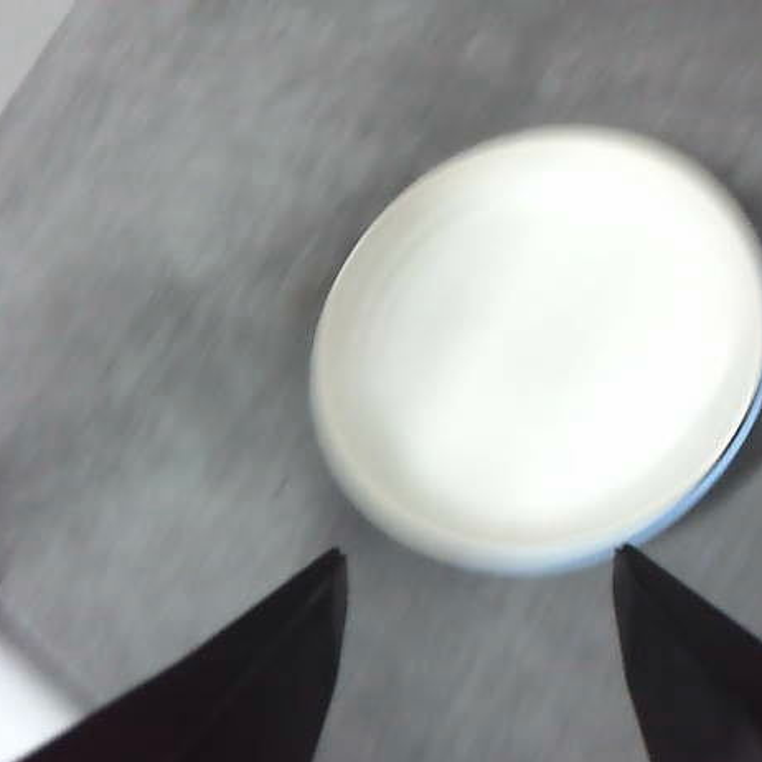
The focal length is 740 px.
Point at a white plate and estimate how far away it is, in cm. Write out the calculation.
Location: (543, 343)
Opposite edges: (373, 523), (715, 181)
Apparent size = sqrt((715 - 373)^2 + (523 - 181)^2) = 484 px
Physical size: about 21.7 cm
Depth = focal length * physical size / apparent size = 740 * 21.7 / 484 = 33.2 cm
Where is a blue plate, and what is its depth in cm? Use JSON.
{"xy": [761, 396], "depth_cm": 27.4}
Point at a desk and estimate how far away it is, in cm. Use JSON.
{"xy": [152, 330], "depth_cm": 46.8}
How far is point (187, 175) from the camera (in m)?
0.506
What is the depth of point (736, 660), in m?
0.085
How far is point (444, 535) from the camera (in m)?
0.316
